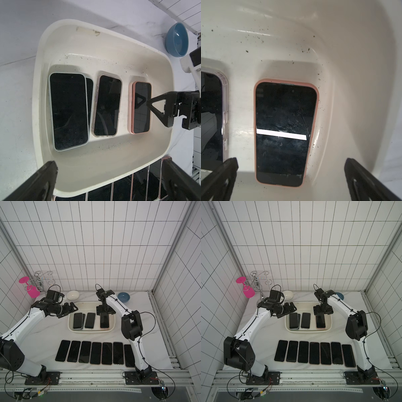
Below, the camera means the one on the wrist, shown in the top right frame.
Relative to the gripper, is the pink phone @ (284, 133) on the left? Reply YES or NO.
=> YES.
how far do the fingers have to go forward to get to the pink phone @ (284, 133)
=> 0.05m.
